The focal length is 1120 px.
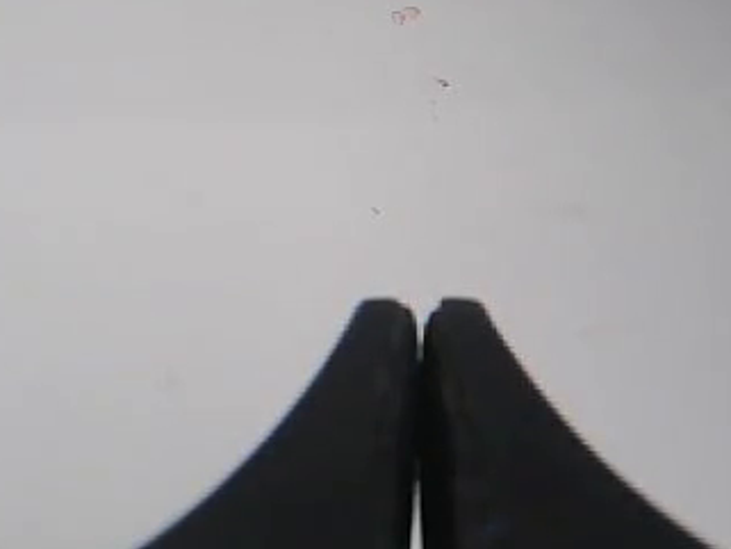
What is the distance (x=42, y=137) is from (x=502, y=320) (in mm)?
216

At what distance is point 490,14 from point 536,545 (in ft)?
1.679

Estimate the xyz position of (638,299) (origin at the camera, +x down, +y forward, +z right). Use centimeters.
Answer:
(0.9, 39.5, 9.6)

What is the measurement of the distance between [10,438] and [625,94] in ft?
0.973

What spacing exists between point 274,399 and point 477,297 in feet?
0.270

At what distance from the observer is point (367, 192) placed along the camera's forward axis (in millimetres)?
445

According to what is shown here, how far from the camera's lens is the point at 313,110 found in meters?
0.492

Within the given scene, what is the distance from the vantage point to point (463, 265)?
16.16 inches

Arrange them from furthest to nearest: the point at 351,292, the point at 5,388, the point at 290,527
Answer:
the point at 351,292 > the point at 5,388 > the point at 290,527

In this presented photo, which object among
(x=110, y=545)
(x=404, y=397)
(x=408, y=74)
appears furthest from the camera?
(x=408, y=74)

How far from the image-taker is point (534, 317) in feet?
1.277

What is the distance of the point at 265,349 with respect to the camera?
379 millimetres

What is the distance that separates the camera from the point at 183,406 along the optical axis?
1.185 feet

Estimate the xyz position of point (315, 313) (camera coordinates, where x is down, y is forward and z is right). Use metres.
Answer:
(0.013, 0.392, -0.017)

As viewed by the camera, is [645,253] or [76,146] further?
[76,146]

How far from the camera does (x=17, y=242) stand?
424 mm

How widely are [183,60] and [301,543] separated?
475 millimetres

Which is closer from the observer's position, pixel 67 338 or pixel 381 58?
pixel 67 338

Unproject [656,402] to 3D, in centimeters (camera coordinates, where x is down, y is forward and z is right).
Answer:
(4.0, 35.9, 9.2)

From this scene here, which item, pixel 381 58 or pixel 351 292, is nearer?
pixel 351 292

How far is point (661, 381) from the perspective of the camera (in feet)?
1.199

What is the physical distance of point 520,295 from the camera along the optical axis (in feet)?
1.307

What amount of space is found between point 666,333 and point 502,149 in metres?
0.119
